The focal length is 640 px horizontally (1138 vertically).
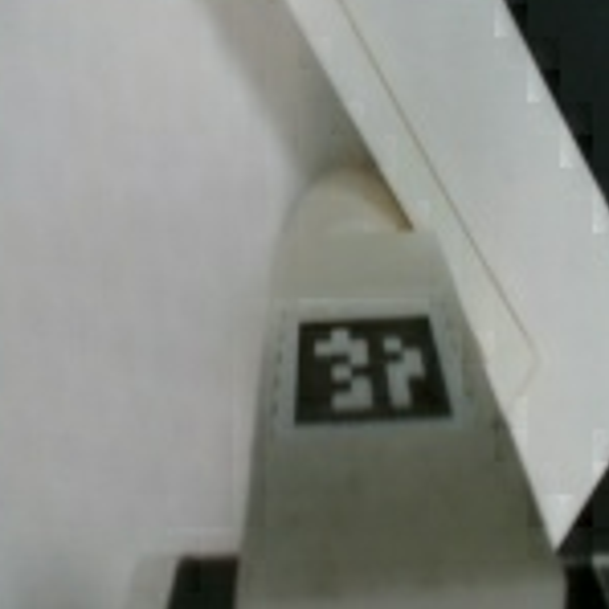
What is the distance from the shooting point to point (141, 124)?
14.5 centimetres

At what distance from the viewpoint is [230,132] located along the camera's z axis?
14.6 cm

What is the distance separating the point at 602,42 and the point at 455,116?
50mm

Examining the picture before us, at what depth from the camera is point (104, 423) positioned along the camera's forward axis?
0.520 feet

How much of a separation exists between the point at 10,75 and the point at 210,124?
0.141ft

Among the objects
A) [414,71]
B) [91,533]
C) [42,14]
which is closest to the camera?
[414,71]

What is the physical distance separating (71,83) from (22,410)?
0.152 feet

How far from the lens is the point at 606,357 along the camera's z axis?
0.424 feet

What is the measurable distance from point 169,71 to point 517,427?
0.09 meters

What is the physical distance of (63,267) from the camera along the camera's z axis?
0.15 metres

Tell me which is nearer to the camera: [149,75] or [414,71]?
[414,71]

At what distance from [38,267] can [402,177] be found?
85 millimetres

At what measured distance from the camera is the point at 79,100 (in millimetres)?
144

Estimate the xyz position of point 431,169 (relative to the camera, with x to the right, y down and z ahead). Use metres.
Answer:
(0.024, -0.015, 0.122)

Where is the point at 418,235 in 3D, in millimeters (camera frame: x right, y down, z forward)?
(22, -8, 123)

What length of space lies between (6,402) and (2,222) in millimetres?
25

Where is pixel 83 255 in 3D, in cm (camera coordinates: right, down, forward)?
(-5.0, -0.6, 15.1)

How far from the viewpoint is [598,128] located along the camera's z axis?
14.9cm

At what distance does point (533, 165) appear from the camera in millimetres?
122

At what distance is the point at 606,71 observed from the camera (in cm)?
14.6

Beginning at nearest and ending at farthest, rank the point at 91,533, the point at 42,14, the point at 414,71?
the point at 414,71, the point at 42,14, the point at 91,533

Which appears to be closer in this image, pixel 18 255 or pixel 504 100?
pixel 504 100
